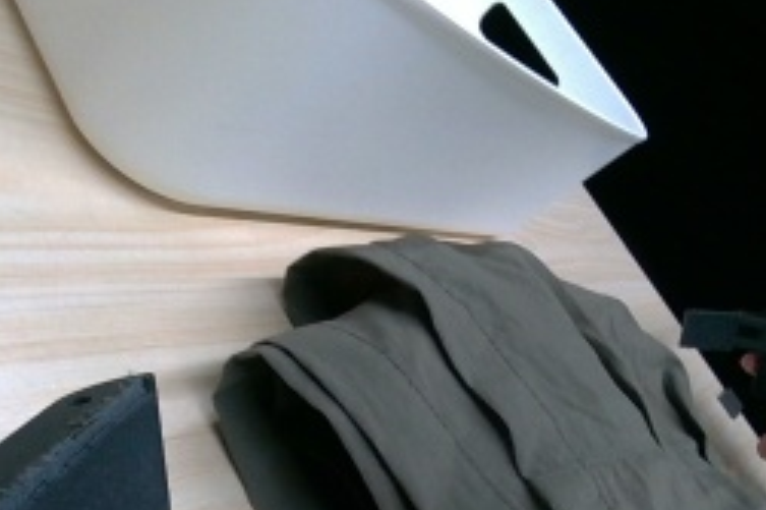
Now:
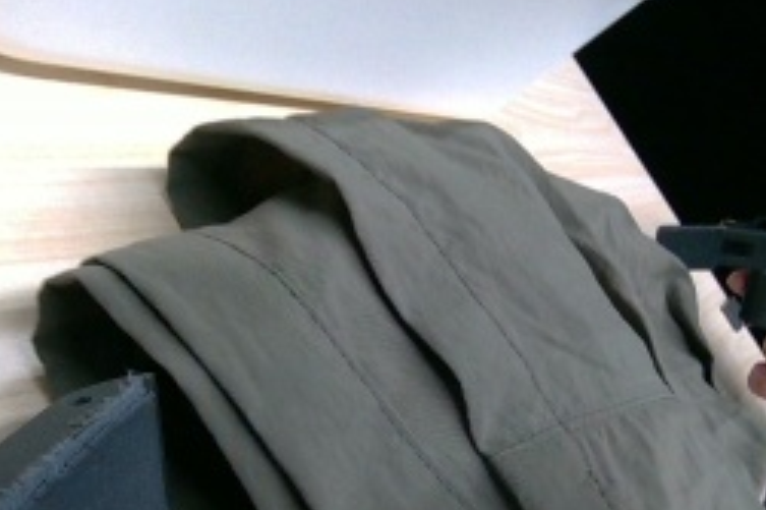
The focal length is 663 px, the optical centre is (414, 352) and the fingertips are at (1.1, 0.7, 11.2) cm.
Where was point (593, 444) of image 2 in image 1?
[602, 476]
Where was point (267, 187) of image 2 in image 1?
[356, 294]
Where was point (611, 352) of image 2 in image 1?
[614, 415]
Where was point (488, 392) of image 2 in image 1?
[528, 437]
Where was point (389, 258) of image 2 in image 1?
[456, 343]
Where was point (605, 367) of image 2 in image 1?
[609, 425]
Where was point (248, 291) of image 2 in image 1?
[367, 364]
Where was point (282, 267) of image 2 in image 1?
[387, 348]
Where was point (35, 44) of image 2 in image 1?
[196, 191]
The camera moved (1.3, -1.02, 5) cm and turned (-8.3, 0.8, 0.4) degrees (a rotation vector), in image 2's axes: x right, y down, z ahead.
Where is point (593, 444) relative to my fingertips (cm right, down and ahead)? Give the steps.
Same point in image 1: (602, 476)
Lens distortion: small
Corrected for the turn = (602, 476) rotated by (8.3, -0.8, -0.4) degrees = (590, 377)
Parallax in y = 377 − 444 = -67 px
Pixels from centre = 377 − 352 = 25 px
Depth = (focal length × move down − pixels from centre × move ahead) / parallax = (663 × (-1.02) − 25 × 5) / (-67) = (-676.26 − 125) / (-67) = -801.26 / (-67) = 12.0 cm
Right of the camera = (x − centre x) × depth / focal length = (593 − 414) × 12.0 / 663 = 3.2 cm
Down from the camera = (y − centre y) × depth / focal length = (444 − 352) × 12.0 / 663 = 1.7 cm
From the fingertips = (right, down, depth) − fingertips = (3.2, 1.7, 12.0) − (1.1, 0.7, 11.2) = (2.1, 1.0, 0.8) cm
Between the fingers? maybe
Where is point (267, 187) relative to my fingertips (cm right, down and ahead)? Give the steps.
Same point in image 1: (356, 294)
Lens distortion: small
Corrected for the turn = (356, 294) rotated by (8.3, -0.8, -0.4) degrees = (344, 196)
Parallax in x = 344 − 267 = 77 px
Pixels from centre = 344 − 414 = -70 px
Depth = (focal length × move right − pixels from centre × move ahead) / parallax = (663 × 1.3 − (-70) × 5) / 77 = (861.9 − (-350)) / 77 = 1211.9 / 77 = 15.7 cm
Right of the camera = (x − centre x) × depth / focal length = (267 − 414) × 15.7 / 663 = -3.5 cm
Down from the camera = (y − centre y) × depth / focal length = (187 − 352) × 15.7 / 663 = -3.9 cm
From the fingertips = (right, down, depth) − fingertips = (-3.5, -3.9, 15.7) − (1.1, 0.7, 11.2) = (-4.6, -4.6, 4.5) cm
Between the fingers? no
